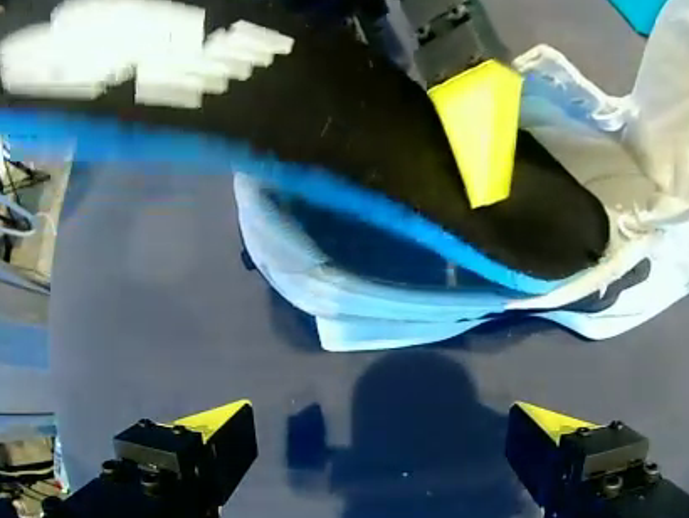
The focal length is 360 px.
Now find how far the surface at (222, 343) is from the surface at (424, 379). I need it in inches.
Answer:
Roughly 5 in.
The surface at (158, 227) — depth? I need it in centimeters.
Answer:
Around 24 cm.
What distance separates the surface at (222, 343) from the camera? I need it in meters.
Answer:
Somewhere near 0.21 m.
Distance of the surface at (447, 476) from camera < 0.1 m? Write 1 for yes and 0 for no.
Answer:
0
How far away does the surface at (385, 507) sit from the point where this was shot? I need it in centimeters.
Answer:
Its depth is about 16 cm.
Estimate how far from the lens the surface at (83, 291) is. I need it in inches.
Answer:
Close to 10 in.
